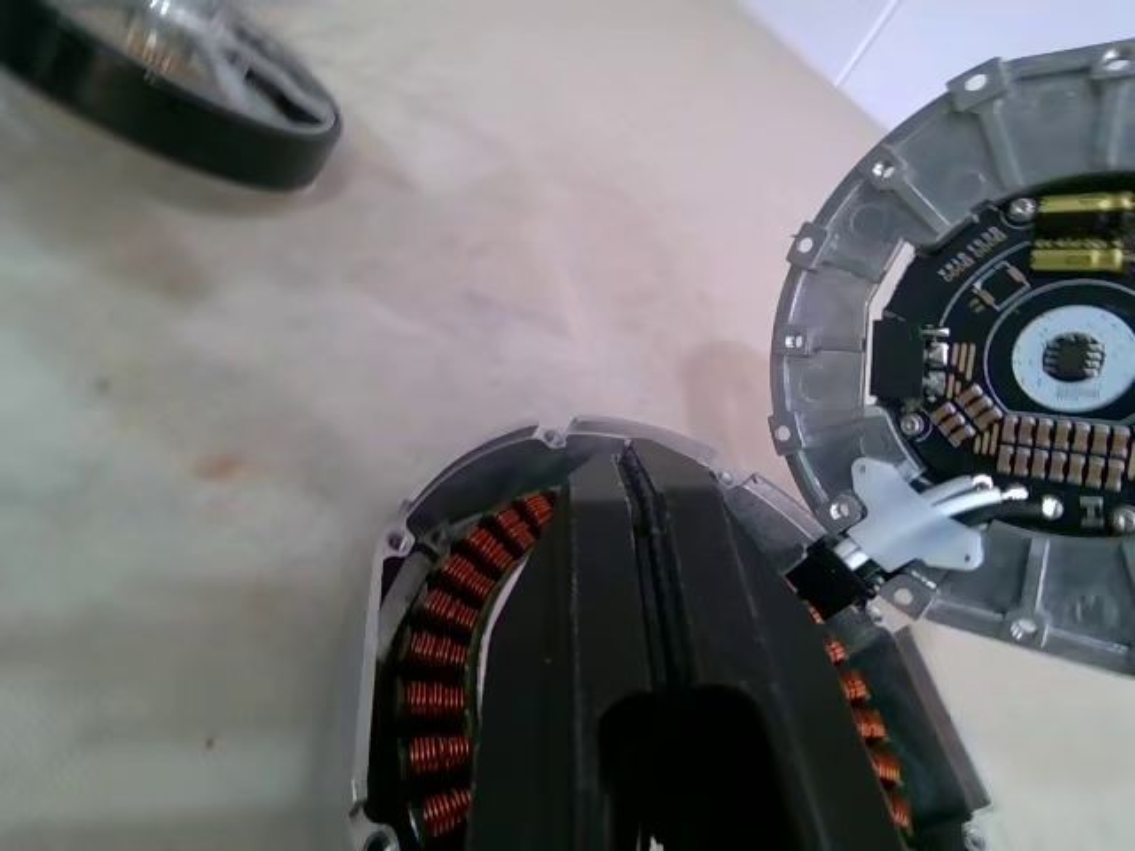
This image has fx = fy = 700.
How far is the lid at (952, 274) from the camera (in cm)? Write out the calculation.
Real size ≈ 8.5 cm
Endpoints: (952, 80), (952, 624)
Size in the image = 624 − 80 = 544 px
Depth = focal length × real size ÷ size in the image = 700 × 8.5 ÷ 544 = 10.9 cm
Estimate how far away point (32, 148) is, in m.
0.142
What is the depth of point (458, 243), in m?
0.192
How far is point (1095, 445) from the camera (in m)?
0.104
